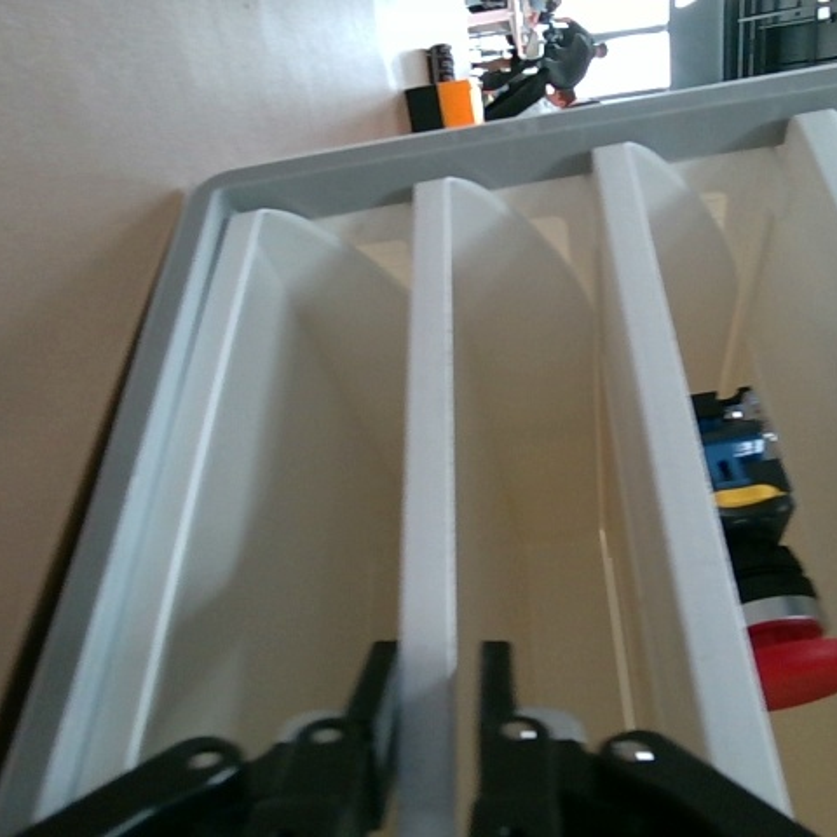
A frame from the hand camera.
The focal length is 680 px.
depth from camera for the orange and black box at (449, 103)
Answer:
The depth of the orange and black box at (449, 103) is 67.1 centimetres.
